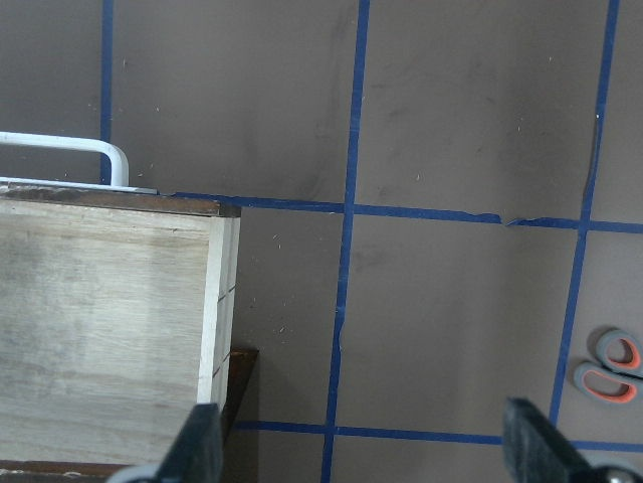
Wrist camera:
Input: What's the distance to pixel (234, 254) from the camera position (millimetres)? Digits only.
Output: 355
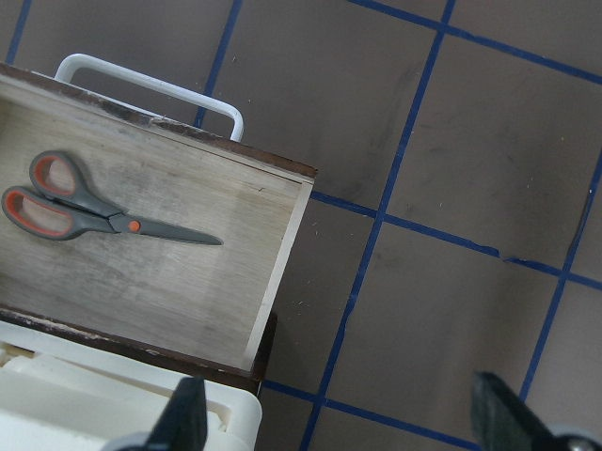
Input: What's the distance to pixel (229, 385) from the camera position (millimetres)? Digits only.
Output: 323
